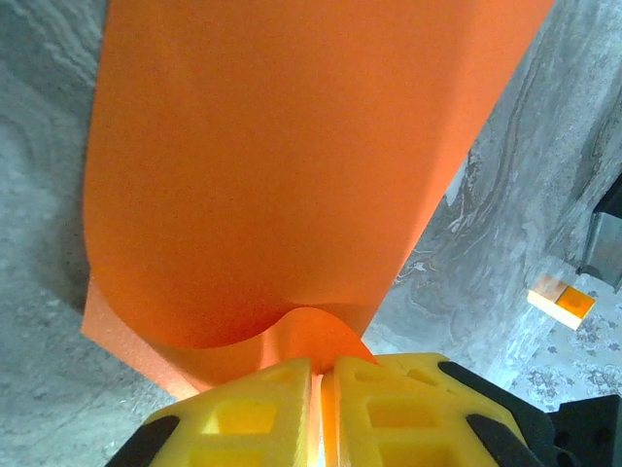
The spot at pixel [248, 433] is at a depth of 7.0 centimeters.
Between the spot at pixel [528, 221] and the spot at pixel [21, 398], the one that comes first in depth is the spot at pixel [21, 398].
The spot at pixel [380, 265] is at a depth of 12.1 centimeters.
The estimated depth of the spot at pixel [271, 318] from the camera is 9.9 centimeters.
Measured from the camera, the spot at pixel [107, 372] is 7.6 centimeters away.
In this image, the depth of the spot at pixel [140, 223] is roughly 6.4 centimeters.
